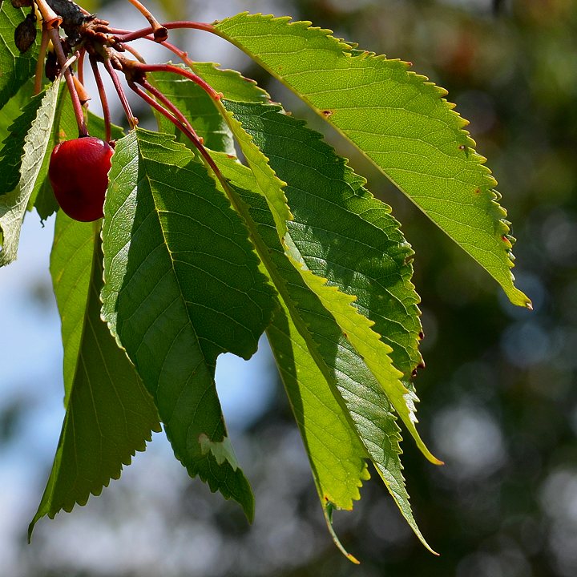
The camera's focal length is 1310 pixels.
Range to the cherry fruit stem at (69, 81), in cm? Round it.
31 cm
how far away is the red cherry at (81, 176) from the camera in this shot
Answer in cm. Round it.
31 cm
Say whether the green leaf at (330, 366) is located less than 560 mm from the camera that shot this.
yes
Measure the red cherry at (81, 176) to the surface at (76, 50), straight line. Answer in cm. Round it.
4 cm
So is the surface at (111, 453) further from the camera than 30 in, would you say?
no
